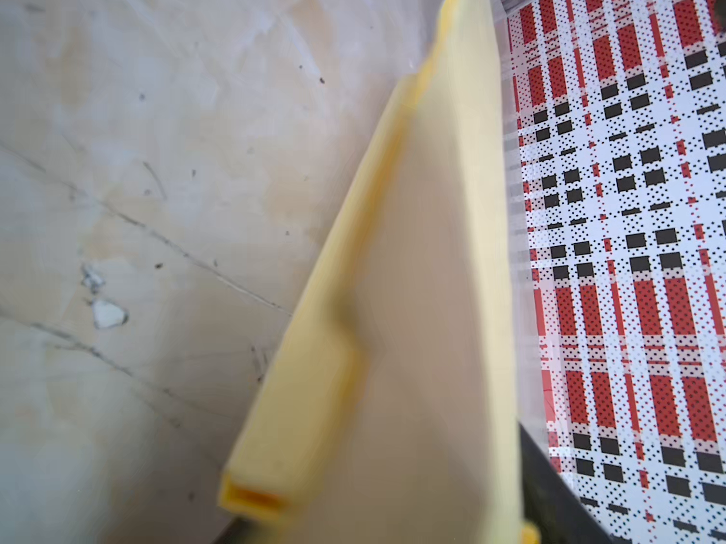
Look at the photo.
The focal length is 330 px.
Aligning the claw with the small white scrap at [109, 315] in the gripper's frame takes 2.9 inches left and 1.5 inches up.
